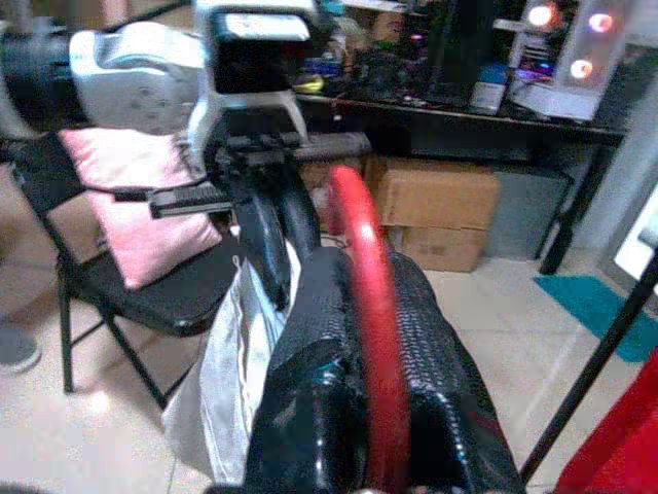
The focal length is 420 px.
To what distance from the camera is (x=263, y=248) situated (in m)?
0.16

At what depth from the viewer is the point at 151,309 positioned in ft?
2.80

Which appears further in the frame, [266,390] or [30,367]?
[30,367]

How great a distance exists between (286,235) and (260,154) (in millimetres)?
55

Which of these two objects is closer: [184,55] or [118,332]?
[184,55]

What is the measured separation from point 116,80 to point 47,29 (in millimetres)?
50

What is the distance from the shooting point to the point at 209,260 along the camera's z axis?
0.95 m

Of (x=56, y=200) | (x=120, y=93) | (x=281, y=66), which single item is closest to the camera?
(x=281, y=66)

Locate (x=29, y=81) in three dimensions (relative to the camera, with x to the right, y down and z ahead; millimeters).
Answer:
(-177, -94, 245)

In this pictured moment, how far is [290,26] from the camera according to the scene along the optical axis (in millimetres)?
174

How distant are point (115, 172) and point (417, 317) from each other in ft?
2.97

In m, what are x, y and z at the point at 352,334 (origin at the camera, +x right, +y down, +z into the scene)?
(0.003, 0.014, 0.063)

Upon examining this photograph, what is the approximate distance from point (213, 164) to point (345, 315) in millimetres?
171

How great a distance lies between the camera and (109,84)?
250mm

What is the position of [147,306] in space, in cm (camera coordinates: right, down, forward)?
(-37.5, 13.2, 85.8)

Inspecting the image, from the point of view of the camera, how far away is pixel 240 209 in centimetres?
18.6

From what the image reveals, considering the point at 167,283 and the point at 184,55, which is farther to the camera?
the point at 167,283

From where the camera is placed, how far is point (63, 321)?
3.044 ft

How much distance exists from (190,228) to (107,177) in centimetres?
19.4

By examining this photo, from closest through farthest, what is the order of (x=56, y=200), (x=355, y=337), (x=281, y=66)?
(x=355, y=337), (x=281, y=66), (x=56, y=200)

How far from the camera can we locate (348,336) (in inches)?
2.46

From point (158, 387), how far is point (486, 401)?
3.682ft

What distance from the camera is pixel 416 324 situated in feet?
0.22
